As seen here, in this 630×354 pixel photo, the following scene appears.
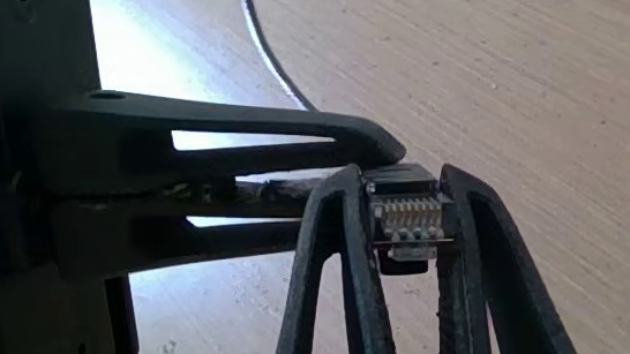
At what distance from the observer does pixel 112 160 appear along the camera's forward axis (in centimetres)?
15.9

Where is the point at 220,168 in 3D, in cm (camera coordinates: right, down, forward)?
(-1.9, -0.1, 15.6)

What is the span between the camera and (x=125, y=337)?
19.6 centimetres

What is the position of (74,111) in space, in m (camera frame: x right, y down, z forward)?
(-0.050, -0.014, 0.158)

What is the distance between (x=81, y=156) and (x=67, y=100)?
0.56 inches

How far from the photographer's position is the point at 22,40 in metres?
0.163

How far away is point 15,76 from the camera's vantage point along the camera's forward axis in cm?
16.1

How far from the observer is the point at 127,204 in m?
0.162

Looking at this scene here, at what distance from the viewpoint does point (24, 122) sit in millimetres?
163

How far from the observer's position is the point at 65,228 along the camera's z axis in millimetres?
165

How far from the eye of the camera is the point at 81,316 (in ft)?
0.592

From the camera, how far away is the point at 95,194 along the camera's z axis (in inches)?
6.42

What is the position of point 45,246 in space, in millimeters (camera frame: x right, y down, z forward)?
(-60, 16, 166)
